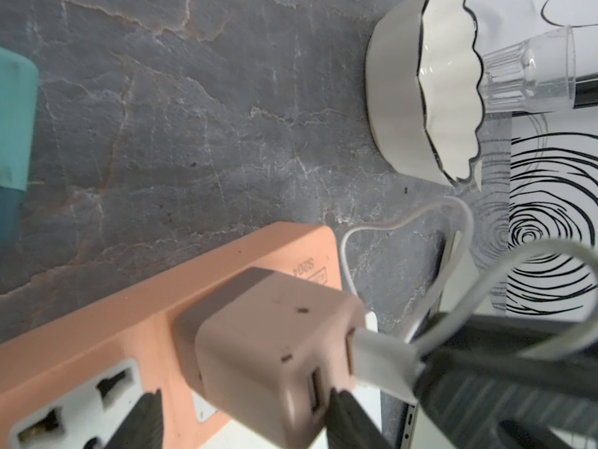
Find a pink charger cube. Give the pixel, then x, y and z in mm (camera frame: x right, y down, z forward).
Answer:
(277, 350), at (-6, 29, 92)

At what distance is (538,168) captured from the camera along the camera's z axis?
68.9cm

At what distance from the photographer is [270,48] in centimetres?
18.8

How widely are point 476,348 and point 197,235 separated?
0.349 ft

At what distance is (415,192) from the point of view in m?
0.347

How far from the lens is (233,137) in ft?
0.558

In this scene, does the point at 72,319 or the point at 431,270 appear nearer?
the point at 72,319

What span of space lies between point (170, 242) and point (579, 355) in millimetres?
128

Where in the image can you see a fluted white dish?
(425, 77)

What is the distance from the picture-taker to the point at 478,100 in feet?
1.104

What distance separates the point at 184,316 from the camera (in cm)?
11.2

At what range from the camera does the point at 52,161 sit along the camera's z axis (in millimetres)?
107

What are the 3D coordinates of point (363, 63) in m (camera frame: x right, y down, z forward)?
(0.044, -0.108, 0.267)

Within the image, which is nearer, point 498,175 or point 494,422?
point 494,422

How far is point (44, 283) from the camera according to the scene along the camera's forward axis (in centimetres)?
10.8

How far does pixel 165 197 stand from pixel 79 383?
0.234 feet

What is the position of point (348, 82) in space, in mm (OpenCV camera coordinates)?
(31, -91, 251)

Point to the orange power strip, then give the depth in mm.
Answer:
[62,350], 92 mm

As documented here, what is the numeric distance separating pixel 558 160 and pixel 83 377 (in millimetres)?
766

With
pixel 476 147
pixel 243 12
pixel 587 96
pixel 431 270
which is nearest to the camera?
pixel 243 12
